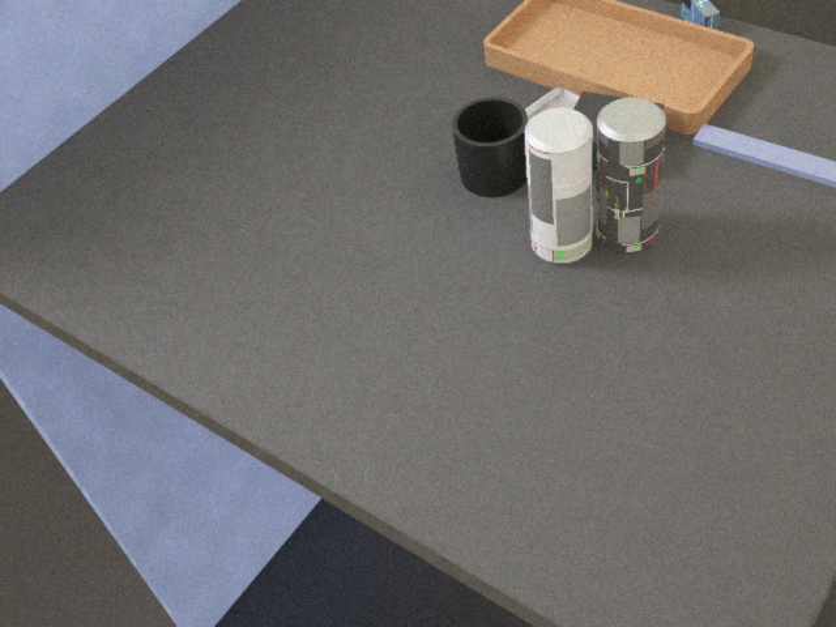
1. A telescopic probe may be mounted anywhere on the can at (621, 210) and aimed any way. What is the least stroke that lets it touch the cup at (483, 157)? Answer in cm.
8.6
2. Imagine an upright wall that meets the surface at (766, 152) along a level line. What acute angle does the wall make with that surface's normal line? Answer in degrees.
1
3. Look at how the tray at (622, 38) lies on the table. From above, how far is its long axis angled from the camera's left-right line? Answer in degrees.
37
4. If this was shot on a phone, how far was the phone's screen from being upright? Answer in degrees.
49
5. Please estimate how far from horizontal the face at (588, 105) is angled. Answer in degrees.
0
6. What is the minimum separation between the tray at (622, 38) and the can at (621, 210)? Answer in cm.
11.8
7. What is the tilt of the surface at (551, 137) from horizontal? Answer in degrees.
1
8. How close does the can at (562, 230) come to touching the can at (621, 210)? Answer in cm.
0.4
